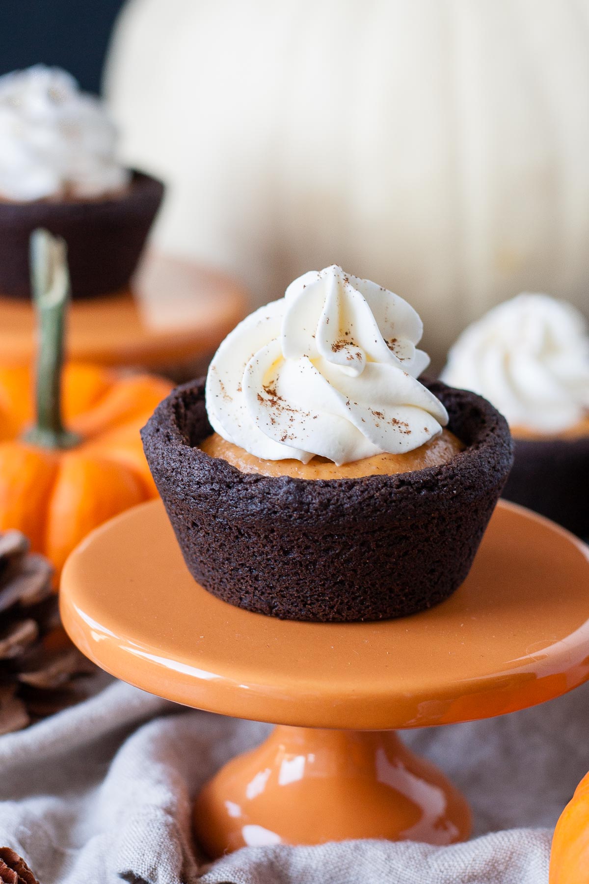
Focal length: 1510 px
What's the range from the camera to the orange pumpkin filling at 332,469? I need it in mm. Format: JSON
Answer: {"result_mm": 285}
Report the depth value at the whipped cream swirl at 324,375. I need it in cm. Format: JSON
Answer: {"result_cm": 29}
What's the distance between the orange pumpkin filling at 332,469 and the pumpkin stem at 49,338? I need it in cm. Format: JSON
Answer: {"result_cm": 13}
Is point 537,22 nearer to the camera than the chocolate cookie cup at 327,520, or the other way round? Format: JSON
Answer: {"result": "chocolate cookie cup at 327,520"}
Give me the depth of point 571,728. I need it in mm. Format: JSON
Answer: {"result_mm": 345}
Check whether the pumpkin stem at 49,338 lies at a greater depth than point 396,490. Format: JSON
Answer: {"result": true}
